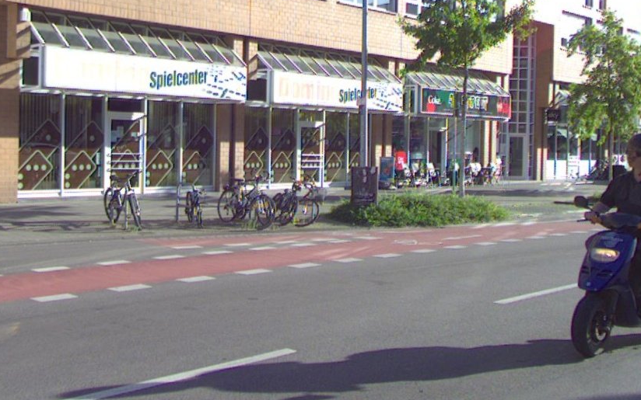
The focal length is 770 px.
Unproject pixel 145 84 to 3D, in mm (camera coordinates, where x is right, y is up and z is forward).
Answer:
(-4566, 2895, 19559)

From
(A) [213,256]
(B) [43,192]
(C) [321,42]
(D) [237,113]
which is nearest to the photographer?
(A) [213,256]

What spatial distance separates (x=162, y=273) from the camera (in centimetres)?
954

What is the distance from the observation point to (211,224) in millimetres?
15689

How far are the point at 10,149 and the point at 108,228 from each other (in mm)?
5402

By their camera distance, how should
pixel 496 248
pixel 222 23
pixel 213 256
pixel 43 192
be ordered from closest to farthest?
pixel 213 256 → pixel 496 248 → pixel 43 192 → pixel 222 23

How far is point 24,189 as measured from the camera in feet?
61.1

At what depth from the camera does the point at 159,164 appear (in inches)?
858

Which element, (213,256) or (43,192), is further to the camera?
(43,192)

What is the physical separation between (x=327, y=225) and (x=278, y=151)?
9171mm

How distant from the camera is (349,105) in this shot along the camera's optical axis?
26.1 metres

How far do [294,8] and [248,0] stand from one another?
2.02m

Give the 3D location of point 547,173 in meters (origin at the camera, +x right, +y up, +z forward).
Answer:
(10.68, 1.28, 39.33)

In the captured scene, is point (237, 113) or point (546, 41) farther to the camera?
point (546, 41)

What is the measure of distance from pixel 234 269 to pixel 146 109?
1231 cm

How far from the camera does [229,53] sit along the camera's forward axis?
22.7m

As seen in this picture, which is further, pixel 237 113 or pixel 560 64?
pixel 560 64

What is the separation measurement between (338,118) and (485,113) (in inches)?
298

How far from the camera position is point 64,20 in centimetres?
1911

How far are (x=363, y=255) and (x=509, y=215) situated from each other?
996 cm

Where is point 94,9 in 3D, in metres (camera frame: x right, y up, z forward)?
(-5.71, 4.65, 18.80)

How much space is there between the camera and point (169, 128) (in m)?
22.1

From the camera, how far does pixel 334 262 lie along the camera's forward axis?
11063 mm
